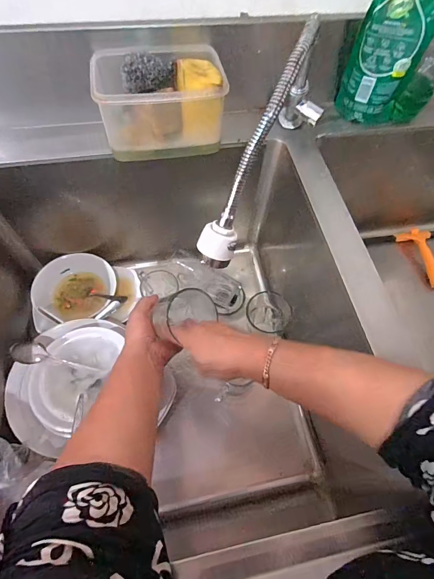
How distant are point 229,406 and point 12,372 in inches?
14.80

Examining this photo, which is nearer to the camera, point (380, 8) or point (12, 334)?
point (380, 8)

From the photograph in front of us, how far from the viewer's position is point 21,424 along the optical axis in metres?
0.51

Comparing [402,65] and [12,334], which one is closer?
[402,65]

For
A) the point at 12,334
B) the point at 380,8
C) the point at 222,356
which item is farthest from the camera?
the point at 12,334

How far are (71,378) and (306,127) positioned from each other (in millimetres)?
552

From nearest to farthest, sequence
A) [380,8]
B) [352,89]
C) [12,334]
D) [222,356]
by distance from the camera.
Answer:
[222,356]
[380,8]
[352,89]
[12,334]

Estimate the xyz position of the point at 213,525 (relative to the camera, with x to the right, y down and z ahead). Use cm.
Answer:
(-0.5, 38.3, 53.1)

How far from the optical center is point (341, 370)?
32.2 centimetres

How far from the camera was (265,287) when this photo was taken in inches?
28.10

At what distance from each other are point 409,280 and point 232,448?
21.33 inches

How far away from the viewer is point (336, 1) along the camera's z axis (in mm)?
1053

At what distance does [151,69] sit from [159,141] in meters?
0.09

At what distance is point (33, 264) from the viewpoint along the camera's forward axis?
2.082 ft

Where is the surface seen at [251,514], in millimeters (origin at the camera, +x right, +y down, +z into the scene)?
(57, 371, 541)

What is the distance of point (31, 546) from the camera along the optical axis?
0.21 meters

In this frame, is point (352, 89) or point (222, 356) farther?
point (352, 89)

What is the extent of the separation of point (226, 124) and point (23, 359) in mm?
510

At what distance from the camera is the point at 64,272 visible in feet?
2.19

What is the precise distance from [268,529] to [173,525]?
153mm

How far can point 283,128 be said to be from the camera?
53.6 centimetres

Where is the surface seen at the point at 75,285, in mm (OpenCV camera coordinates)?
(-292, -7, 679)

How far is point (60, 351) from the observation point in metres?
0.52
